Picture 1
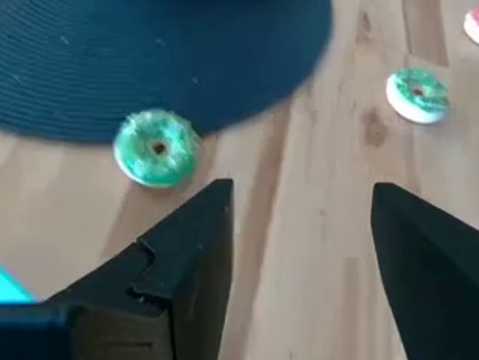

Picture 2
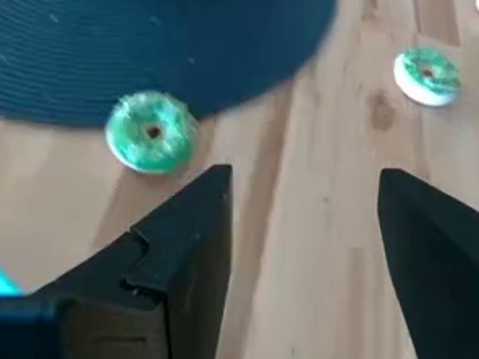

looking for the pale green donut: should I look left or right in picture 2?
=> left
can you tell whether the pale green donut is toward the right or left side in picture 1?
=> left
